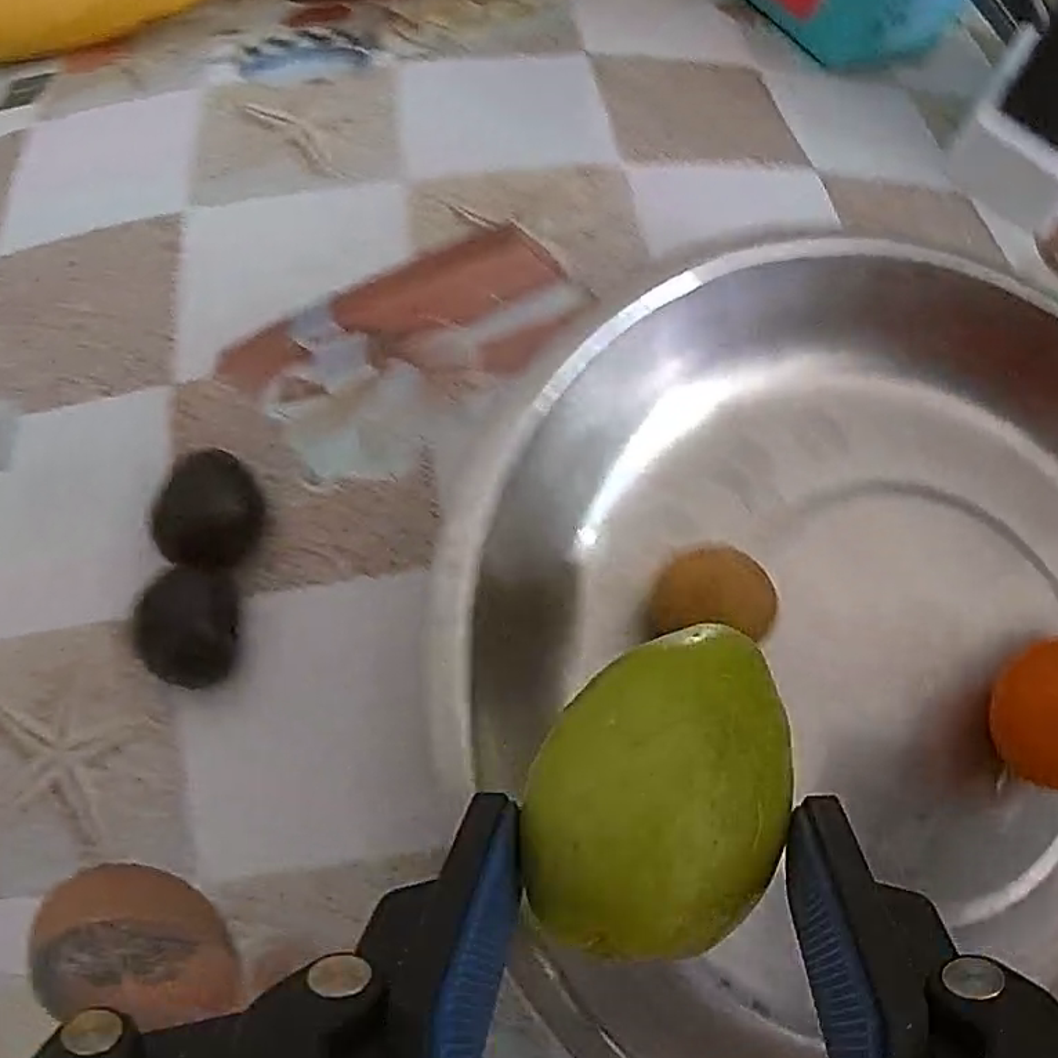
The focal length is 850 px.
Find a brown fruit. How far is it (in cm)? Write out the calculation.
Location: (710, 583)
Edge pixels: (653, 587), (777, 596)
Apparent size = √((777 − 653)² + (596 − 587)²) = 124 px
Actual size ≈ 2.7 cm
Distance = focal length × actual size / apparent size = 850 × 2.7 / 124 = 18.5 cm
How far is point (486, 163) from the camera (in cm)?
23.1
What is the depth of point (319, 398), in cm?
19.7
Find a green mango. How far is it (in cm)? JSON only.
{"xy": [656, 801], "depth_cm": 10.7}
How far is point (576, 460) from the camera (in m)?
0.186
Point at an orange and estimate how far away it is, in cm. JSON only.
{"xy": [1055, 702], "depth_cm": 17.7}
